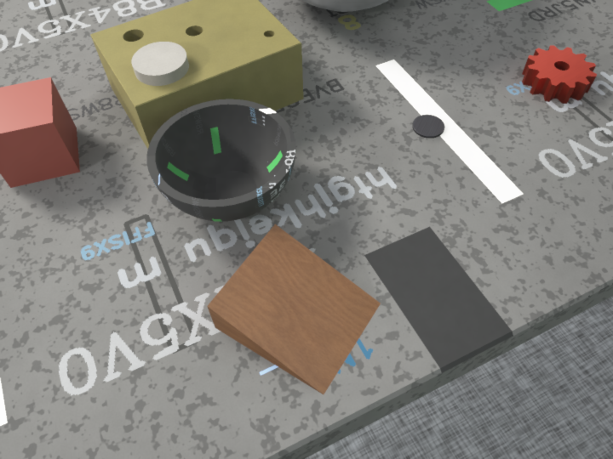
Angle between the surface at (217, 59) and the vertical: 90°
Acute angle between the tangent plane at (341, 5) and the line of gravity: 43°
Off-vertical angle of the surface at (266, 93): 0°
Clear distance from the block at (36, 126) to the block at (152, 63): 3.5 cm
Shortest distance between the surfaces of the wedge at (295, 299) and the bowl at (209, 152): 1.3 cm
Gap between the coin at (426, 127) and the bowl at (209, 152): 9.3 cm
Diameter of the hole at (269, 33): 0.7 cm
